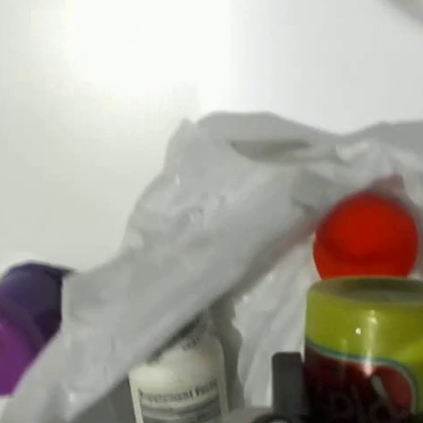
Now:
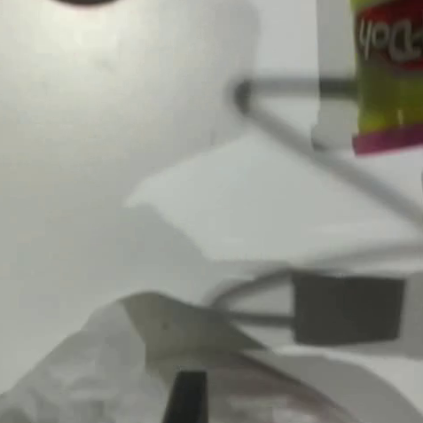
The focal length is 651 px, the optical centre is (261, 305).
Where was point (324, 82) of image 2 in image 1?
out of view
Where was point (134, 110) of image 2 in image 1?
out of view
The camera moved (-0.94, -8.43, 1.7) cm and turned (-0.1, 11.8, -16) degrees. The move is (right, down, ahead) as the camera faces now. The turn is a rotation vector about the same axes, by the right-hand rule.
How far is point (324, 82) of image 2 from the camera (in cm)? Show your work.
Match in image 1: out of view, so can't triangulate
Estimated depth ≈ 22.8 cm
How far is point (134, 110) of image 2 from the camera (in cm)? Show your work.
Match in image 1: out of view, so can't triangulate
Estimated depth ≈ 23.5 cm
